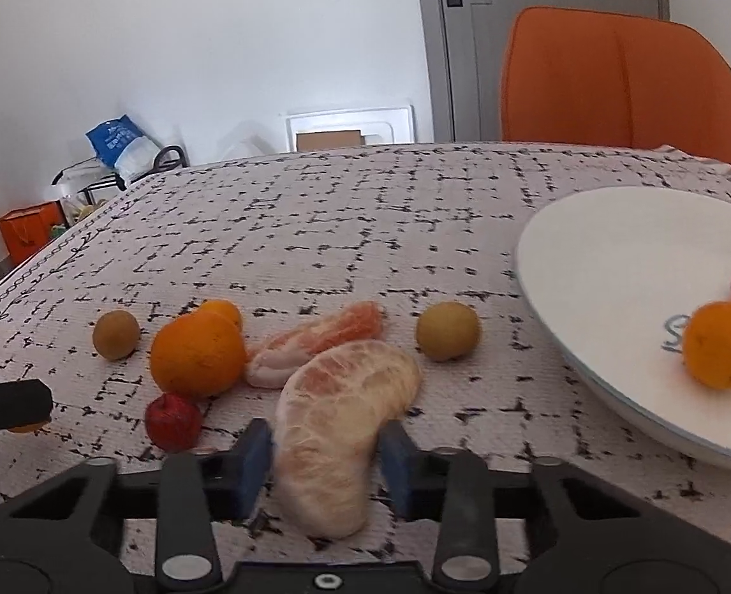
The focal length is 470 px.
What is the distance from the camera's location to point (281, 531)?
141mm

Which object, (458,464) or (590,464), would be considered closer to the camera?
(458,464)

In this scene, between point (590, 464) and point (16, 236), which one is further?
point (16, 236)

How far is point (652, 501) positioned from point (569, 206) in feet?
0.524

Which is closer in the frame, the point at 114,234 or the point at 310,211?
the point at 310,211

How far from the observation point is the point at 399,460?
0.327ft

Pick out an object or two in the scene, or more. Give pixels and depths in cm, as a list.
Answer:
- white plate (569, 251): 22.4 cm
- big peeled citrus segment (347, 393): 13.8 cm
- orange chair (627, 81): 62.3 cm

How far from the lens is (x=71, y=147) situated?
1857mm

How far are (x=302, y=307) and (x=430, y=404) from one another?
9.6 cm

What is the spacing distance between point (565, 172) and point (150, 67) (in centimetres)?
181.8

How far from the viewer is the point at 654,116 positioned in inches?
24.60

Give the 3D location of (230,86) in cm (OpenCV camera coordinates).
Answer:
(-49.9, -80.7, 163.8)

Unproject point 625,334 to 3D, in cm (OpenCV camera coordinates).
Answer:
(11.9, 1.6, 19.5)

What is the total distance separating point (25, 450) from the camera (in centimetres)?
17.5

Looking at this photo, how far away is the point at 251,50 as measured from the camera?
60.98 inches

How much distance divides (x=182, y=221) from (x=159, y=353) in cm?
21.8

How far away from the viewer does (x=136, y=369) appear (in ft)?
0.727

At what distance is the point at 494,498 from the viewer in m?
0.076
